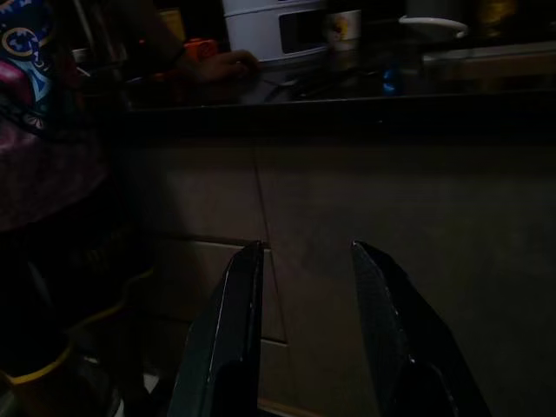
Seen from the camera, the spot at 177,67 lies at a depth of 0.657 metres.
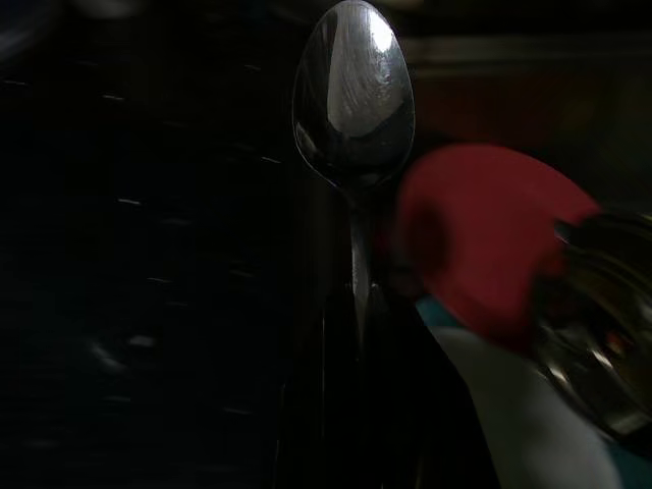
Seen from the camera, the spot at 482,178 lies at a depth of 0.344 metres.
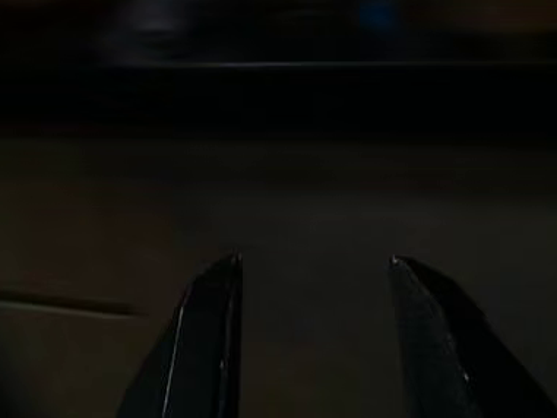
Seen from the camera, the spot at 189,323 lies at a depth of 0.083 metres.
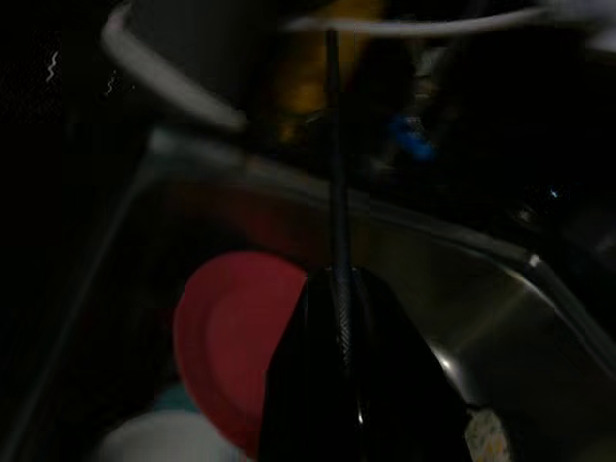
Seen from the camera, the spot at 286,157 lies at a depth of 0.389 metres.
